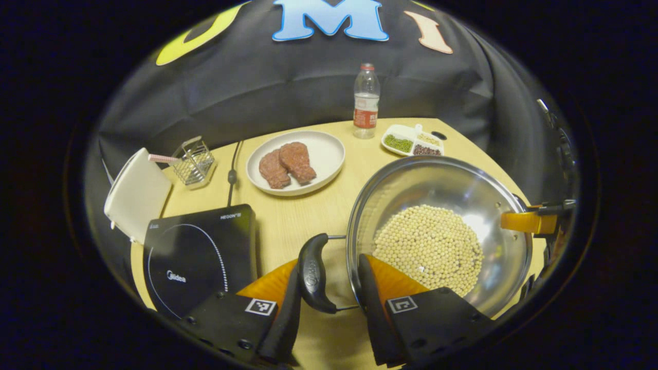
From the camera, how far is the glossy black induction cooktop located at <198, 257>? Answer in a sentence.
Answer:
In camera coordinates, the glossy black induction cooktop located at <198, 257> has a depth of 13.5 centimetres.
As seen in the photo, which lies farther from the camera: the pot located at <437, 195> or point <408, 263>? Answer in a sentence.
Answer:
For the pot located at <437, 195> versus point <408, 263>, the deeper object is the pot located at <437, 195>.
I'm trying to figure out if point <327, 196> or point <452, 256> is closer to the camera. Which? Answer in a sentence.
Answer:
From the camera's viewpoint, the closer of point <327, 196> and point <452, 256> is point <452, 256>.
Is the camera more than 20 centimetres away from point <397, 289>?
Answer:
no
depth from camera for point <354, 127>
Answer in a sentence.
Answer:
By my estimate, point <354, 127> is 35.7 centimetres from the camera.
Compute the depth of point <350, 158> in camera coordinates. Tell me briefly.
Answer:
The depth of point <350, 158> is 31.3 centimetres.
